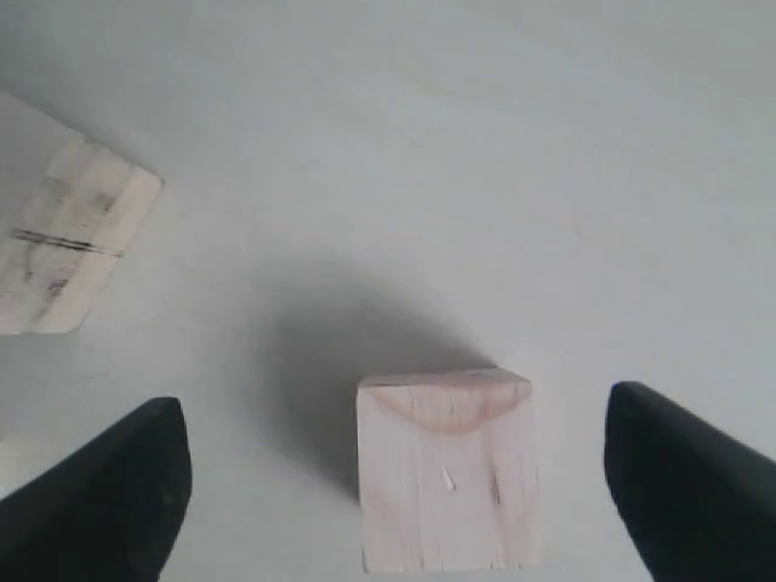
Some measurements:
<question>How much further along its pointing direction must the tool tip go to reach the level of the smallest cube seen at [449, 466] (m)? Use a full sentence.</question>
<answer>The forward distance from the fingertips along the gripper's pointing direction to the smallest cube seen at [449, 466] is 0.065 m.</answer>
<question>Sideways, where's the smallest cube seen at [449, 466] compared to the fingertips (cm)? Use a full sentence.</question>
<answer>The TCP must translate sideways to align with the smallest cube seen at [449, 466], by 2.0 cm to the right.</answer>
